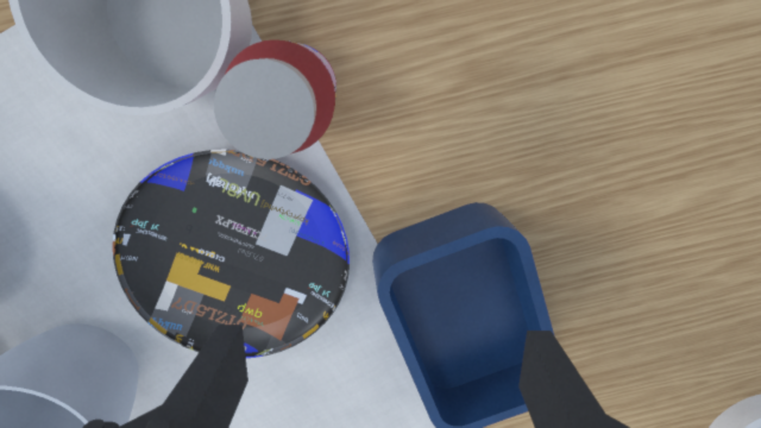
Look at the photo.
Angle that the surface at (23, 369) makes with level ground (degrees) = 88°
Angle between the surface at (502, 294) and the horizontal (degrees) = 0°
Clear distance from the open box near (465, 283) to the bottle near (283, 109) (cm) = 8.1 cm
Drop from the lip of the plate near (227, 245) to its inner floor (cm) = 1.0 cm
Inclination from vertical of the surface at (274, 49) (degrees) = 20°
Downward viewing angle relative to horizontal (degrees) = 70°
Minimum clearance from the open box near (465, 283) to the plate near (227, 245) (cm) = 1.5 cm
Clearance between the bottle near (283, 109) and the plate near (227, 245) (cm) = 1.9 cm
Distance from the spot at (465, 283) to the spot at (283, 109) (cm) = 18.7 cm
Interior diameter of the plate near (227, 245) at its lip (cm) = 13.1 cm
